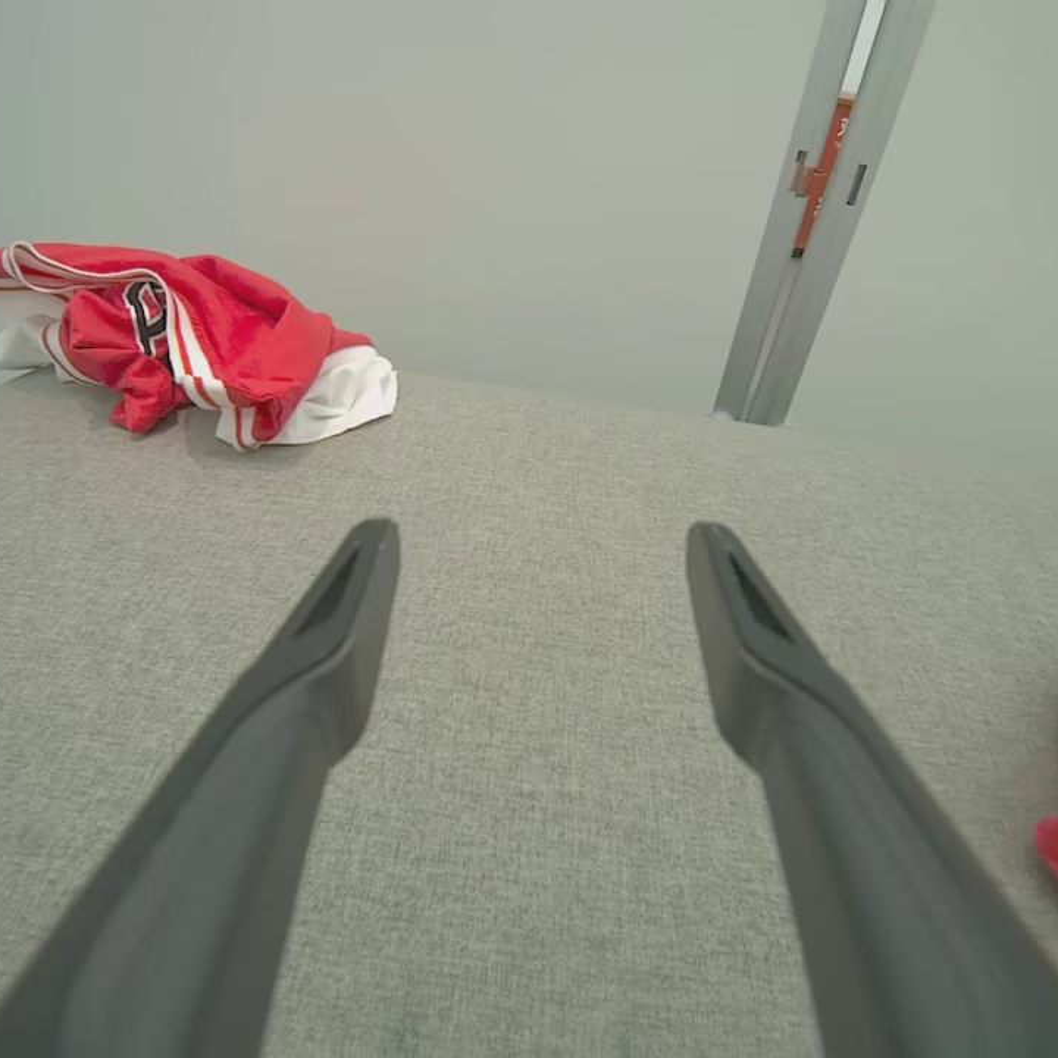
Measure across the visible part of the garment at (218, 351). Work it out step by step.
Real size ≈ 21.5 cm
Endpoints: (12, 318), (395, 380)
Size in the image = √((395 − 12)² + (380 − 318)²) = 388 px
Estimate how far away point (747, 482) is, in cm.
37.6
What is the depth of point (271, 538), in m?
0.29
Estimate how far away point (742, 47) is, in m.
0.60
